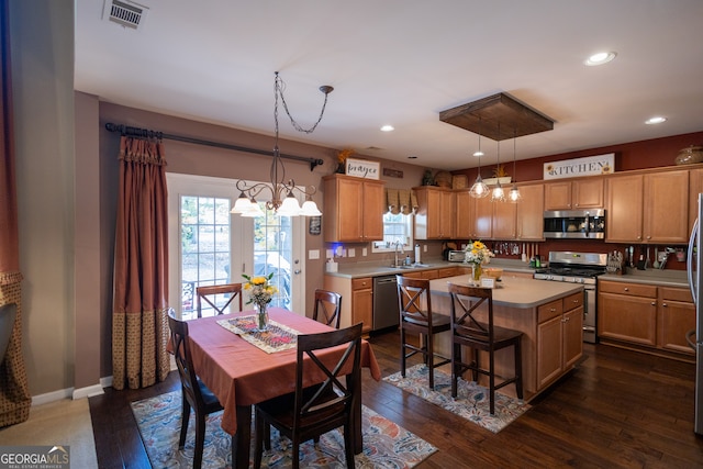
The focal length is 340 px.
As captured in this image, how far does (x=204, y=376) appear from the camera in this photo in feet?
6.83

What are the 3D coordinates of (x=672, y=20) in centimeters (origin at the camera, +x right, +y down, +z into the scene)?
(185, -123, 194)

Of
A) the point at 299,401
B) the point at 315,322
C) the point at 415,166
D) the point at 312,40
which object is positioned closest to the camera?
the point at 299,401

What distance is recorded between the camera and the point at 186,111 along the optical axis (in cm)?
351

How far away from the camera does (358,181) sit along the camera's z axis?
16.4 feet

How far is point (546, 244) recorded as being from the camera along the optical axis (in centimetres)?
560

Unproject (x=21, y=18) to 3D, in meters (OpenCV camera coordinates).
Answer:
(-1.87, -1.22, 1.91)

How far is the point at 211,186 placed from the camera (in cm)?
385

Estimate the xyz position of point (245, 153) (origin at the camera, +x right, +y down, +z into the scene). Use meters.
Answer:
(-1.29, -0.99, 4.10)

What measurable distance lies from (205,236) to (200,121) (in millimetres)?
1287

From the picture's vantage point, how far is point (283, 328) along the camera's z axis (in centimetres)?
258

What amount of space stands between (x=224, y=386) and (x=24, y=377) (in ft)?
6.82

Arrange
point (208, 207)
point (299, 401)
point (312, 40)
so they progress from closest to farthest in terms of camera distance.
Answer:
point (299, 401) < point (312, 40) < point (208, 207)

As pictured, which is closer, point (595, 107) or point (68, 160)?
point (68, 160)

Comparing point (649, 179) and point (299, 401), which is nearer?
point (299, 401)

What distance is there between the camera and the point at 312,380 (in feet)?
6.62

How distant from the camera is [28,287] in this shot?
2756 mm

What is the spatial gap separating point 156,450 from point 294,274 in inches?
101

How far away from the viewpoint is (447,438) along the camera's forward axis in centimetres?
246

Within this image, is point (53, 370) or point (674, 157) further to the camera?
point (674, 157)

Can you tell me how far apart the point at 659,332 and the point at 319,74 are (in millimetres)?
4835

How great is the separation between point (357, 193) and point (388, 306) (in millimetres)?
1730

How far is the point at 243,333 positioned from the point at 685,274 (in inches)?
211
